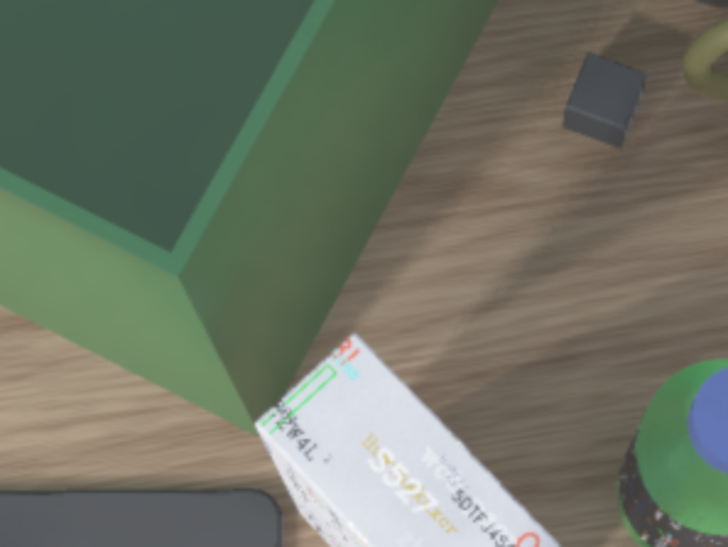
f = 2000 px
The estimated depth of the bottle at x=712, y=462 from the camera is 57.5 cm.
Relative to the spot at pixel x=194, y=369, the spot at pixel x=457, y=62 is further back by 9.6 cm.
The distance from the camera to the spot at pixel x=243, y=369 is 63.3 cm.
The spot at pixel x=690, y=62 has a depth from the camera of 68.2 cm.
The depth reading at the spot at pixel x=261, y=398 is 68.3 cm.
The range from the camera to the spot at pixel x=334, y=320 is 72.7 cm.
